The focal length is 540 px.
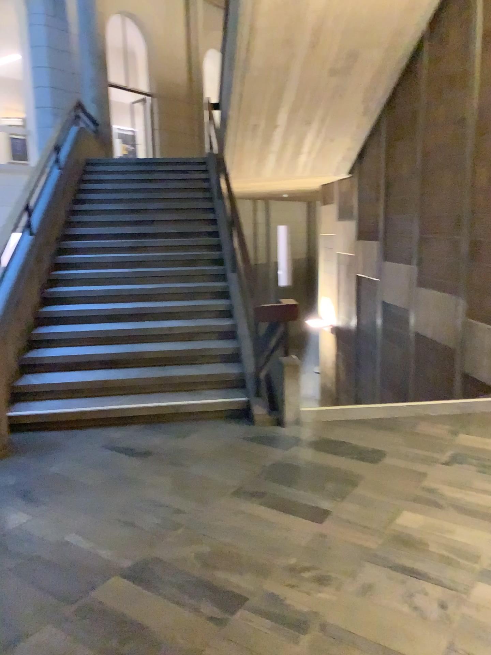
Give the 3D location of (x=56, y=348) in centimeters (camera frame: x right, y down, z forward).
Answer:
(-170, 25, 491)

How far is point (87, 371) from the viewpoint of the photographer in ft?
15.4

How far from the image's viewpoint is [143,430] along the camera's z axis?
4.16 metres

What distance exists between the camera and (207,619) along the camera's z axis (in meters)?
2.15

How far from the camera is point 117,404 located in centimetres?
436

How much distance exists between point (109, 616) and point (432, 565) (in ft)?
4.59

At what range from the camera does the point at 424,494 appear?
3.06 meters

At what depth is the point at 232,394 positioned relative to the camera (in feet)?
15.0

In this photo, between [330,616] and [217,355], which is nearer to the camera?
[330,616]

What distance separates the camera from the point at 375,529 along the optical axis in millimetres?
2715

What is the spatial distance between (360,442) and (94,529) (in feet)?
6.20

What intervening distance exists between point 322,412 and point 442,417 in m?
0.94

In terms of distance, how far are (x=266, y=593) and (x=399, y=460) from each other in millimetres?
1535

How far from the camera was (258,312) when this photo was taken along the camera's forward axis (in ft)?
13.7

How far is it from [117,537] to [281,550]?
0.82m

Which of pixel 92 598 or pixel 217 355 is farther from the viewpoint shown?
pixel 217 355

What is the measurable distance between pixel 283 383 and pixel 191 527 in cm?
161

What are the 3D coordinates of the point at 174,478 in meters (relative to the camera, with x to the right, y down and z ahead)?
(-0.43, 0.97, 3.34)

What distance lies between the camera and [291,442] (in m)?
3.86

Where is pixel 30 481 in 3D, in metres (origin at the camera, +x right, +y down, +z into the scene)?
(-1.31, 0.99, 3.35)
